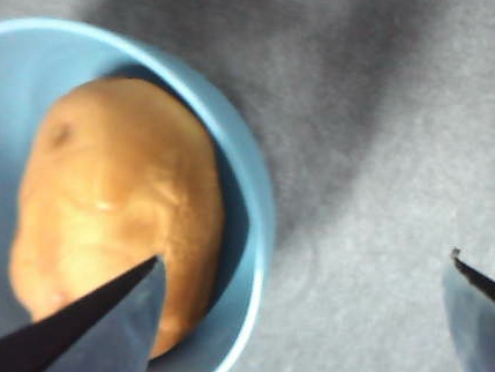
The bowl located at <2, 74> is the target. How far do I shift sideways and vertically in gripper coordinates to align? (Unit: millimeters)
Move 94 mm left and 41 mm up.

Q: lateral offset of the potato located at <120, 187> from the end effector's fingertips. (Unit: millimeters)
Should be 52 mm left.

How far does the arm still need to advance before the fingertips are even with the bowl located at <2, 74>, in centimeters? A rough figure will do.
4 cm.

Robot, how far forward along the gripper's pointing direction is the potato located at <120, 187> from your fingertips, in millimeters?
16 mm from the fingertips.

